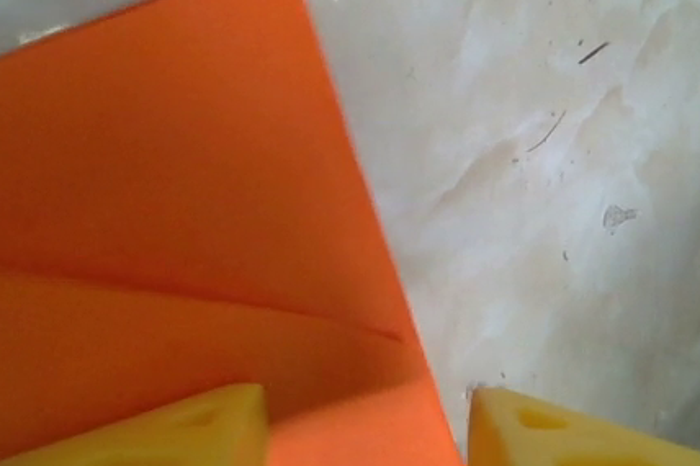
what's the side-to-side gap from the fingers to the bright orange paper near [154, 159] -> left 2.7 centimetres
